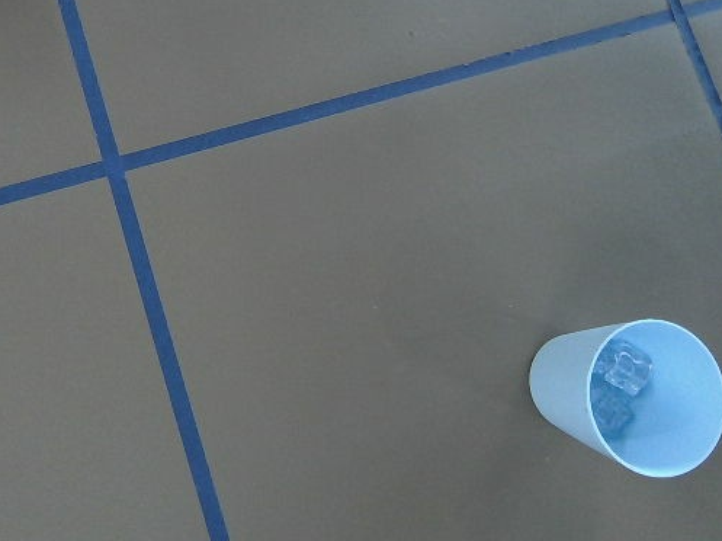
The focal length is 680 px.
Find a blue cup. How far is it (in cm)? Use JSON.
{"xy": [562, 389], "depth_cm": 36.3}
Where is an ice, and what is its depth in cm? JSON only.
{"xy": [631, 368], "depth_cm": 38.7}
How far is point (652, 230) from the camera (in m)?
0.443
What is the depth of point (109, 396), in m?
0.377
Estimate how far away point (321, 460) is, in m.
0.389
